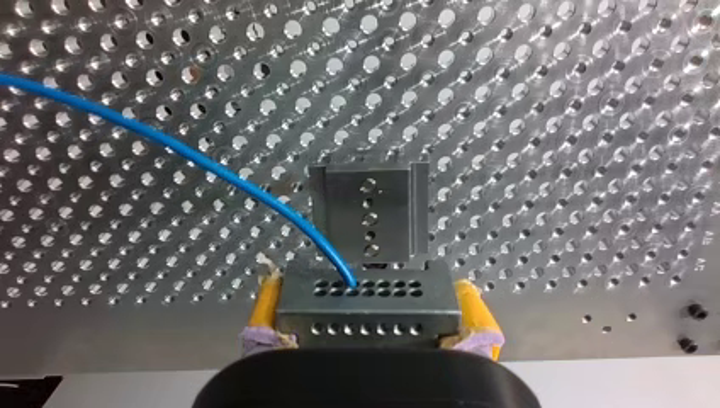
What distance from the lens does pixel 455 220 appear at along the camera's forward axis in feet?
1.05

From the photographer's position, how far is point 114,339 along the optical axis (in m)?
0.38

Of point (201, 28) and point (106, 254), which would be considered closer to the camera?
point (201, 28)

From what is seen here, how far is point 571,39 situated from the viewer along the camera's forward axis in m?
0.27

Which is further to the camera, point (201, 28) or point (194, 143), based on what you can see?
point (194, 143)

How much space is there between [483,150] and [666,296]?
0.17 meters

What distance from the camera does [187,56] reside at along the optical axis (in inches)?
10.99

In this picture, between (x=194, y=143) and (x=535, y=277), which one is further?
(x=535, y=277)

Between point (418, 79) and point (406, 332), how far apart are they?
0.625 ft

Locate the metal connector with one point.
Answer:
(365, 294)

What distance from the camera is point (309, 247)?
0.34 m

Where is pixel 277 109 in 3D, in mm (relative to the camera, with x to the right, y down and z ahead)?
(-48, -62, 291)

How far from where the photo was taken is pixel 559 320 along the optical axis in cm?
35.6

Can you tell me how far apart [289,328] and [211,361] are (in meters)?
0.29

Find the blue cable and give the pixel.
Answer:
(170, 141)

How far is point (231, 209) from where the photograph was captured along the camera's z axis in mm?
323

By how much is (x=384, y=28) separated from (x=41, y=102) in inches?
7.92

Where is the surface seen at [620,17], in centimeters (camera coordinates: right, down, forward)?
(13.2, -10.2, 26.2)

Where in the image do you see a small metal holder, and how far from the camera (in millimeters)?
(367, 211), 193 millimeters

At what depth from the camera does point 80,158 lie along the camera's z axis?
0.31m
